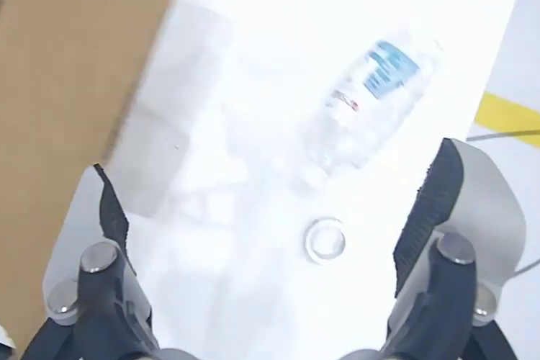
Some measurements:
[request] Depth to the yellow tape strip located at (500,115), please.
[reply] 95.3 cm
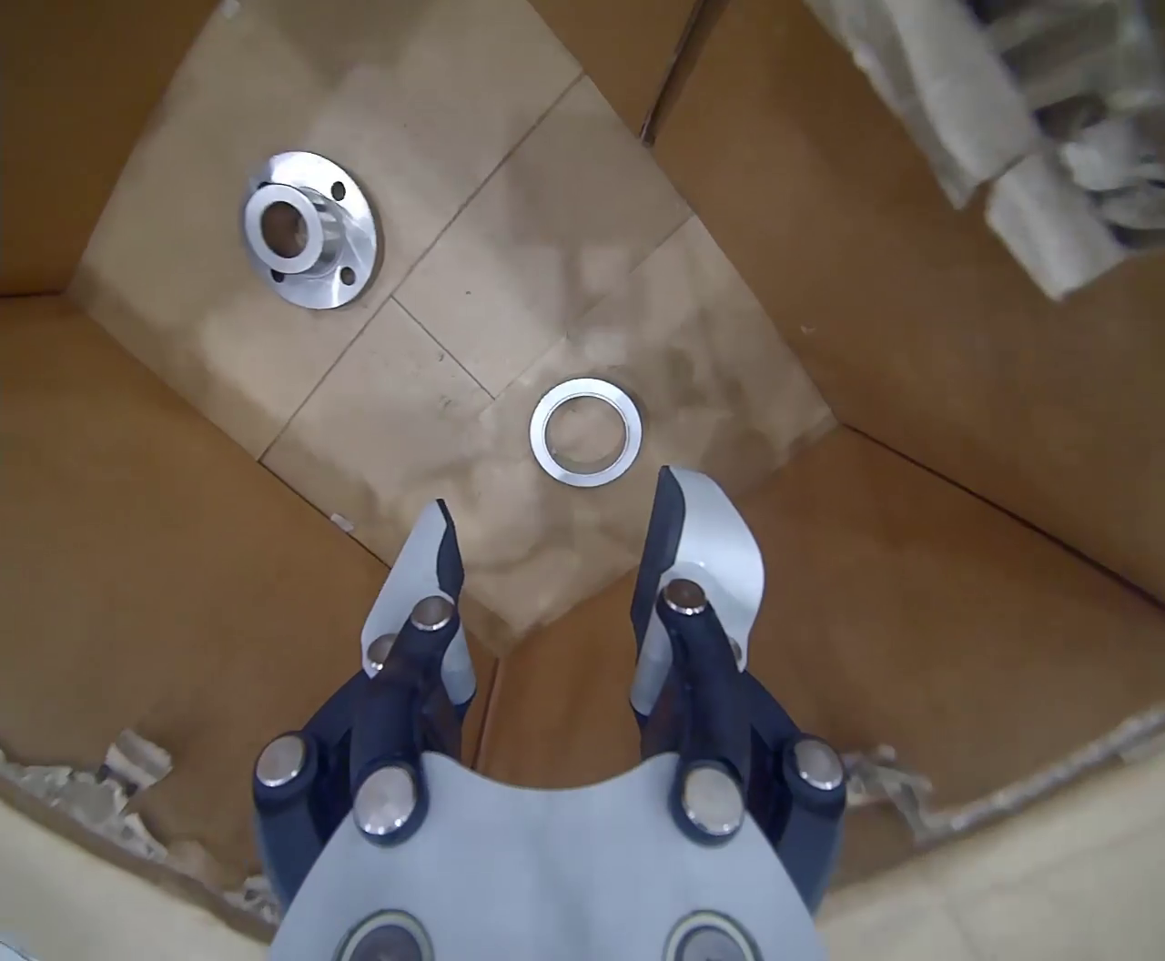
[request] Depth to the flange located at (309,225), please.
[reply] 16.1 cm
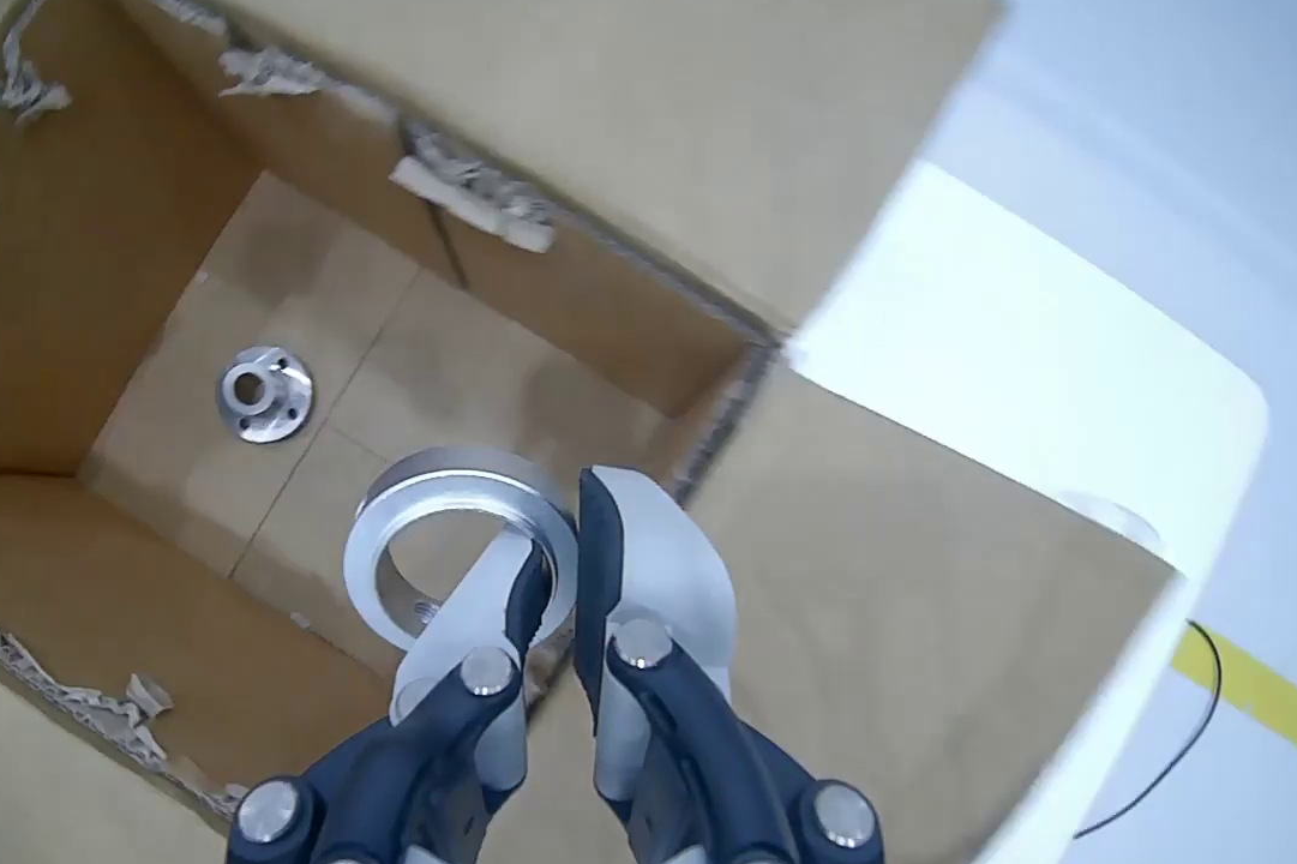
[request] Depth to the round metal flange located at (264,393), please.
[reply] 33.4 cm
